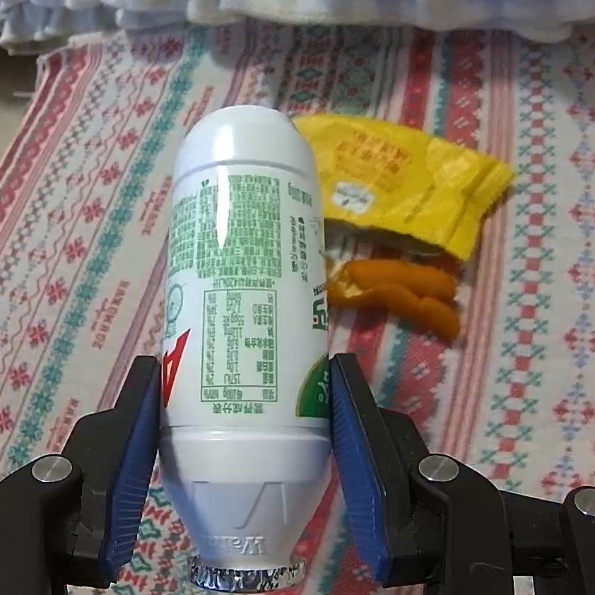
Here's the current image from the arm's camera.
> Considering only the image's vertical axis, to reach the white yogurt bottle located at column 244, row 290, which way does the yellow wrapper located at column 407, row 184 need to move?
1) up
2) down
2
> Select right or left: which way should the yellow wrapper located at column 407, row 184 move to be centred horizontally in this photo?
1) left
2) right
1
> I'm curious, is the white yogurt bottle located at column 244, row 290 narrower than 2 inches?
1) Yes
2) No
1
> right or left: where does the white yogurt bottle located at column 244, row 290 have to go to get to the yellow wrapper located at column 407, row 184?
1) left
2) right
2
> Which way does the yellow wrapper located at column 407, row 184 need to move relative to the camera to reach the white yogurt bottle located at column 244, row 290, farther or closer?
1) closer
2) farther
1
